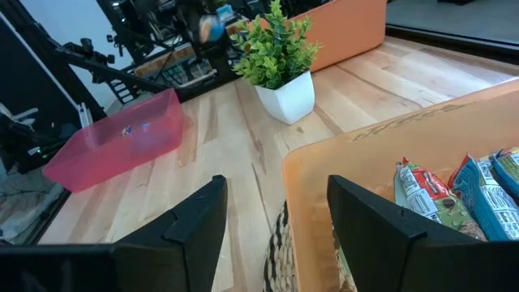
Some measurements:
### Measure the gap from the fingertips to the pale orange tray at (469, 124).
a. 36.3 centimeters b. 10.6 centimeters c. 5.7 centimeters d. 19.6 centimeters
d

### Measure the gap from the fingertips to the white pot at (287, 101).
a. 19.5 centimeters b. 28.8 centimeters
b

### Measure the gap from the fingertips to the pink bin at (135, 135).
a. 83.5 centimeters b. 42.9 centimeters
b

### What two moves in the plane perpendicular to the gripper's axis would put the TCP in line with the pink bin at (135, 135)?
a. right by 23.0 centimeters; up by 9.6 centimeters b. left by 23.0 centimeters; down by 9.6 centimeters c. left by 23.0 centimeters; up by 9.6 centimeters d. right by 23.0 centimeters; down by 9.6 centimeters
b

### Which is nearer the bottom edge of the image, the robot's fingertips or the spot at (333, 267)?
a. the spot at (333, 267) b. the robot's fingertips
a

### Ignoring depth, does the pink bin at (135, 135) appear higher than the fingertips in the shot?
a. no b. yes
b

